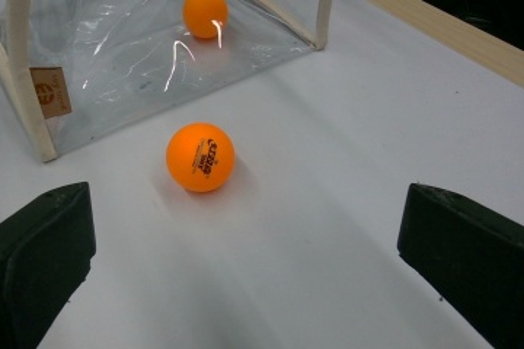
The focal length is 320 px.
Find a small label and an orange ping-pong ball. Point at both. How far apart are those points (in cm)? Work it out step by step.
Small label: at (47, 76), depth ≈ 18.6 cm
Orange ping-pong ball: at (200, 149), depth ≈ 16.7 cm
Difference across the image ≈ 10.2 cm
Depth difference = 18.6 - 16.7 = 1.9 cm
Straight-line distance = √(difference across the image² + depth difference²) = √(10.2² + 1.9²) = 10.4 cm
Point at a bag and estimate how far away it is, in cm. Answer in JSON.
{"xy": [102, 61], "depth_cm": 27.1}
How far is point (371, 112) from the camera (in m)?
0.236
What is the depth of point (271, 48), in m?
0.283
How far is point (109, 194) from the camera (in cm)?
19.4
